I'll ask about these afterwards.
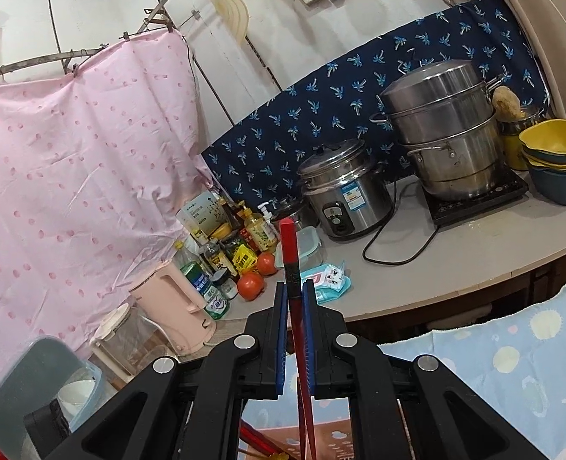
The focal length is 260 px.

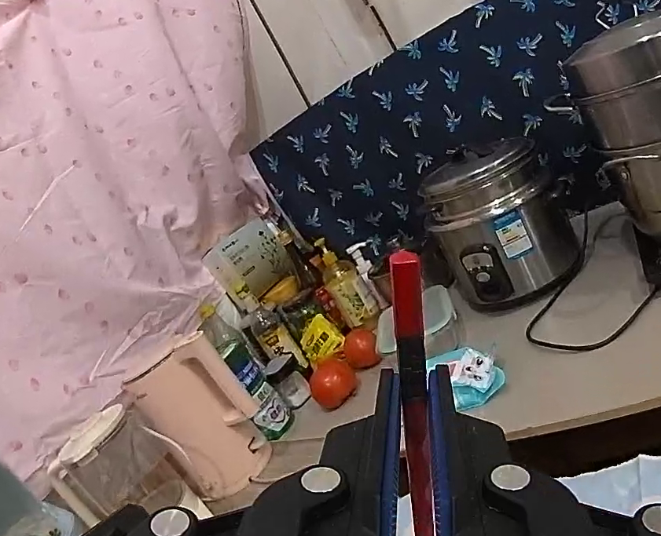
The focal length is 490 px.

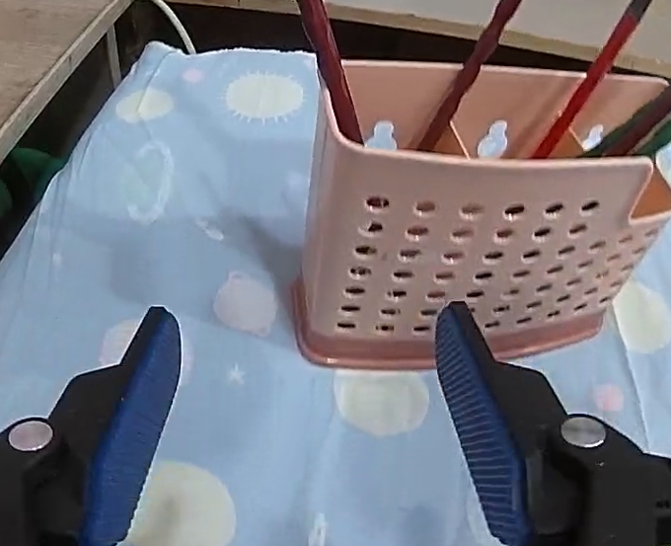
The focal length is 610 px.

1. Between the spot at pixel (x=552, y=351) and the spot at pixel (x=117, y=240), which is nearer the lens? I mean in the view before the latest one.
spot at pixel (x=552, y=351)
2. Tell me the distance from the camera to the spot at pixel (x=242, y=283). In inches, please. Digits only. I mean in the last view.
13.3
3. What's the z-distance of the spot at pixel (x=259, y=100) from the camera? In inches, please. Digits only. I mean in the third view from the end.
40.8
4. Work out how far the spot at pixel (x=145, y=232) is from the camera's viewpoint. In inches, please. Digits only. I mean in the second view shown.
39.2
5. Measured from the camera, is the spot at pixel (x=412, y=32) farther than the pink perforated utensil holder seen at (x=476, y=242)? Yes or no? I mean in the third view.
Yes
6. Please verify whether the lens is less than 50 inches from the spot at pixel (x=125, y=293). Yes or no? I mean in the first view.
Yes
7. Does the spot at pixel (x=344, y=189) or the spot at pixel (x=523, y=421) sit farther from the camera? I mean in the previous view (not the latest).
spot at pixel (x=344, y=189)
